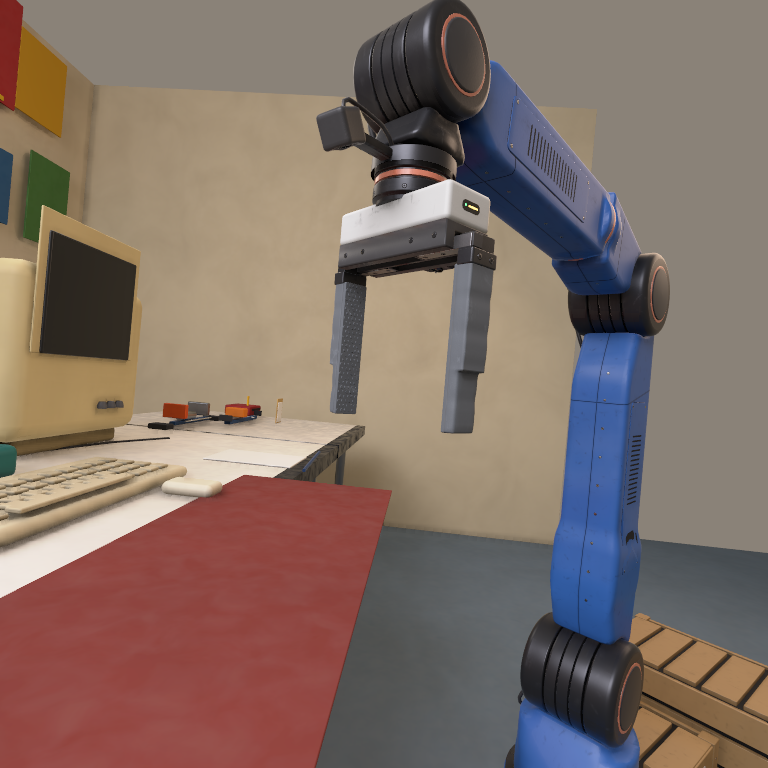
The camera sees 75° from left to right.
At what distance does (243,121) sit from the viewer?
358.5 cm

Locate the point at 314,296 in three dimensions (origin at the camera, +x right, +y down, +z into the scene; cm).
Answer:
(-49.5, -62.3, 354.3)

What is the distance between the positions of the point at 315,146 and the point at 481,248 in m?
3.619

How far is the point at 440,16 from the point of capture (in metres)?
0.357

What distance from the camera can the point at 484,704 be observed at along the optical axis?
161.2 cm

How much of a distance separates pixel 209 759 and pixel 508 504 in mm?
3300

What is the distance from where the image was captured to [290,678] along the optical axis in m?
0.438

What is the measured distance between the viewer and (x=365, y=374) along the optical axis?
351.4 centimetres

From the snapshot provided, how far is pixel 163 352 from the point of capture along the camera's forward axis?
362.6cm

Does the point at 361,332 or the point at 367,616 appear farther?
the point at 367,616

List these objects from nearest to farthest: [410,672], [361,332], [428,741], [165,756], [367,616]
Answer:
[165,756], [361,332], [428,741], [410,672], [367,616]

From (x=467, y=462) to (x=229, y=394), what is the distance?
176.3 cm

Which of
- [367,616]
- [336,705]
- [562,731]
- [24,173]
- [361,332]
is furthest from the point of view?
[24,173]

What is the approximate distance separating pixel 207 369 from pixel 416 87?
348.2 cm

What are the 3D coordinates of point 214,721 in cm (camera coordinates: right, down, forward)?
(-12.8, 25.6, 37.7)

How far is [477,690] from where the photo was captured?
1.684m

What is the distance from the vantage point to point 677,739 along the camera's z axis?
3.045ft

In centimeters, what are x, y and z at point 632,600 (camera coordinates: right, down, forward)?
(37.7, 32.8, 75.4)

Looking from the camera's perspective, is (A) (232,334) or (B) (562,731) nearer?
(B) (562,731)

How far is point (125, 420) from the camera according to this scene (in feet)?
5.241

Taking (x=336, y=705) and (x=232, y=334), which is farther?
(x=232, y=334)

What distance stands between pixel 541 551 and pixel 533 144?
3.200m

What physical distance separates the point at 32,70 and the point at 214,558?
3730 mm
